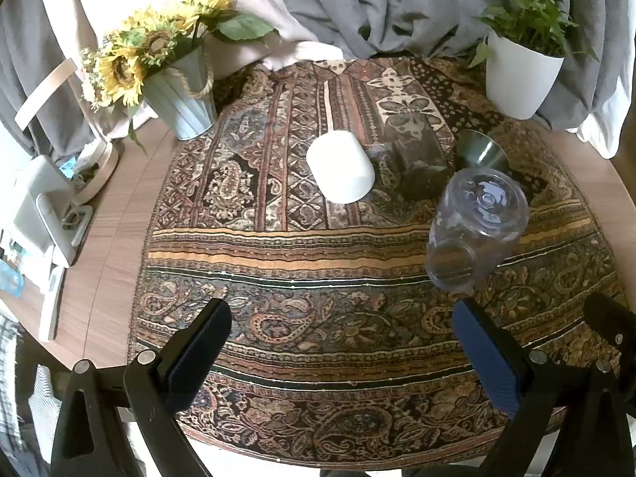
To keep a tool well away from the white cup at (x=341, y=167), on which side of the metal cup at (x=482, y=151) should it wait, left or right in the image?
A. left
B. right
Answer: B. right
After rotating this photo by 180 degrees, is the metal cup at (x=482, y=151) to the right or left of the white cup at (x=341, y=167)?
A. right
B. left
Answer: B. left
